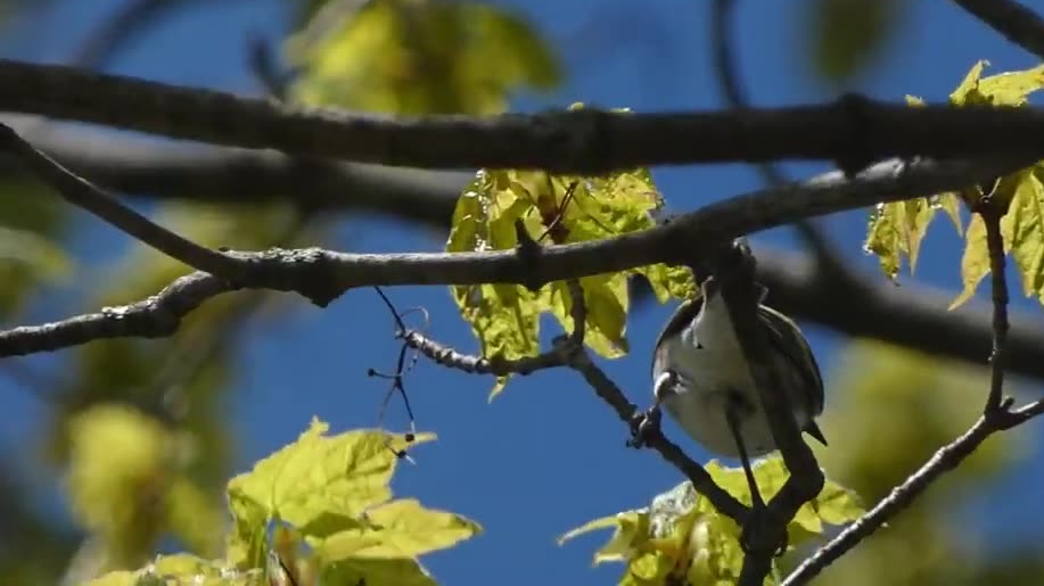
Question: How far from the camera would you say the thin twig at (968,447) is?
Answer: 0.701 meters.

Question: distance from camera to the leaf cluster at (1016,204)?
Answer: 0.717 meters.

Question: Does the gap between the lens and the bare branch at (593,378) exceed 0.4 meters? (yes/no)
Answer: Yes.

